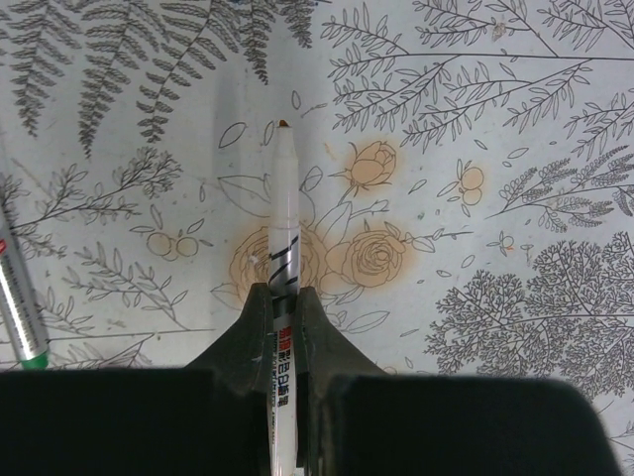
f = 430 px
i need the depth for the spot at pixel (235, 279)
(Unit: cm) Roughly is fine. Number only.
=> 17
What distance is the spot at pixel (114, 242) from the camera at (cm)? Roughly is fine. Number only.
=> 16
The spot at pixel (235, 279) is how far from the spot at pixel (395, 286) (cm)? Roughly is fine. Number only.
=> 7
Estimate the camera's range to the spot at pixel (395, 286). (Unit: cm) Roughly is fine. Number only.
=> 19
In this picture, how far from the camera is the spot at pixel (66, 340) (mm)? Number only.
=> 164
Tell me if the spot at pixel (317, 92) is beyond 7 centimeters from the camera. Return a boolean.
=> True
